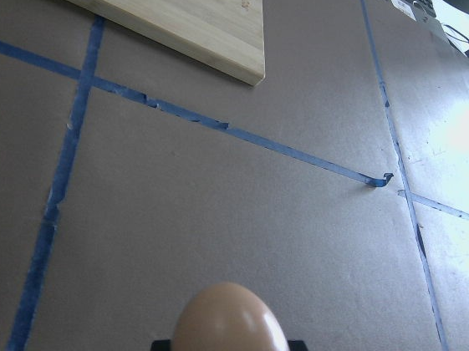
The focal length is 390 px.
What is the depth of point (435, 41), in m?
0.765
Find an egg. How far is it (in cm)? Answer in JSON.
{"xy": [226, 317], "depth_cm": 14.1}
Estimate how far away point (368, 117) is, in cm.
50.2
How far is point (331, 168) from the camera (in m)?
0.417
